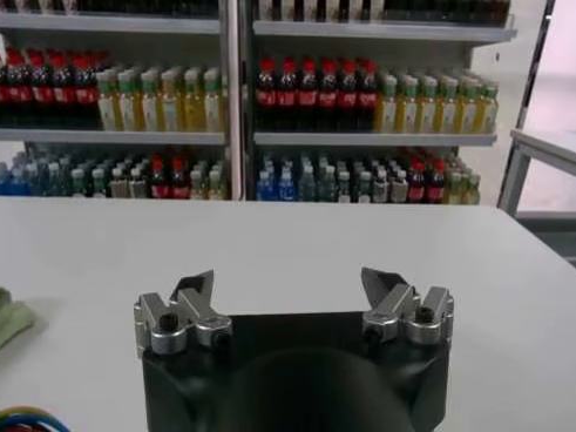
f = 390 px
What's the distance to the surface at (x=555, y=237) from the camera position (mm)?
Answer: 2208 mm
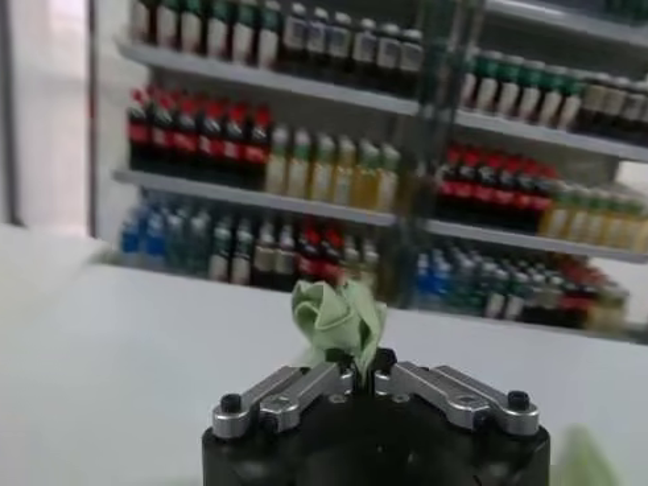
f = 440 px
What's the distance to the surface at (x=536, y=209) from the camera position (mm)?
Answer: 1497 mm
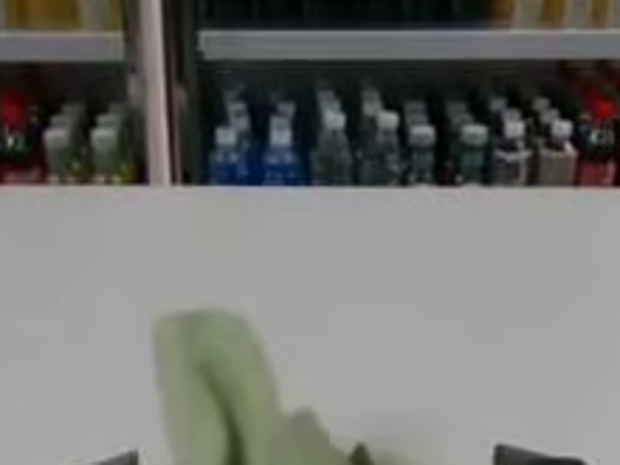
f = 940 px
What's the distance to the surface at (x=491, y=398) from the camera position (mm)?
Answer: 394 mm
